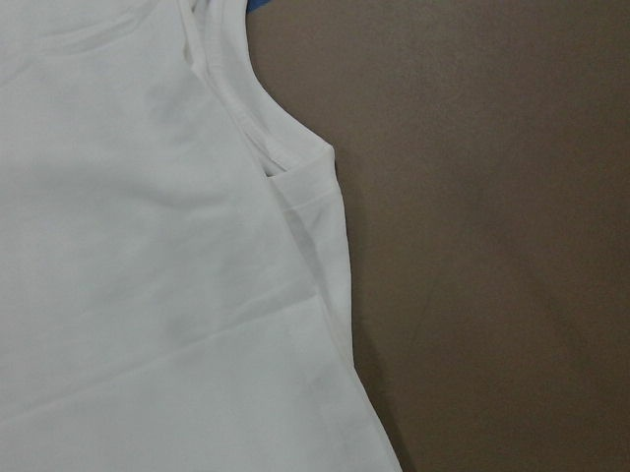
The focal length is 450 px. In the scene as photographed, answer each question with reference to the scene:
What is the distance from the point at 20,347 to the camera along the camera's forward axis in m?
0.276

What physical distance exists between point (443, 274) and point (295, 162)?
4.05 inches

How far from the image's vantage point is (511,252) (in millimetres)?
222

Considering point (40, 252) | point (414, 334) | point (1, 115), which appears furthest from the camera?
point (1, 115)

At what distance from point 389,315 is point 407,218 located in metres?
0.051

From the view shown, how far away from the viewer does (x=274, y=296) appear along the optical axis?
246mm

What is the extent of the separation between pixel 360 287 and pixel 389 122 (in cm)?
9.3

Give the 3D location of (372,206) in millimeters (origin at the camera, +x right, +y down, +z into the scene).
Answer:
(30, -15, 245)

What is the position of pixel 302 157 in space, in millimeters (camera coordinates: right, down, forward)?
(-8, -44, 260)

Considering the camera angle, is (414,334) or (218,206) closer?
(414,334)

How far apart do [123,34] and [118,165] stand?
0.097 m

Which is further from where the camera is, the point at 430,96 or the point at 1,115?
the point at 1,115

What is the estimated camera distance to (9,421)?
0.874ft

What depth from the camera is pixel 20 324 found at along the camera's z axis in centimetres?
28.0

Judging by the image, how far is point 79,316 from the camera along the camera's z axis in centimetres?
27.2

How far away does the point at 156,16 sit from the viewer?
12.22 inches

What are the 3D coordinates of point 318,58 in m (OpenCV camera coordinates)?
(0.001, -0.106, 0.274)

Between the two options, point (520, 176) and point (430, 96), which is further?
point (430, 96)

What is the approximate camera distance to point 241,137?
27.3cm

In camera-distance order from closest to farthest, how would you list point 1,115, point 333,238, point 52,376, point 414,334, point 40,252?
point 414,334 → point 333,238 → point 52,376 → point 40,252 → point 1,115

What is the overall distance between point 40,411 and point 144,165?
15.7cm

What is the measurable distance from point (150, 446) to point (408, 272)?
16.6 cm

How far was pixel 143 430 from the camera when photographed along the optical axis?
0.246 m
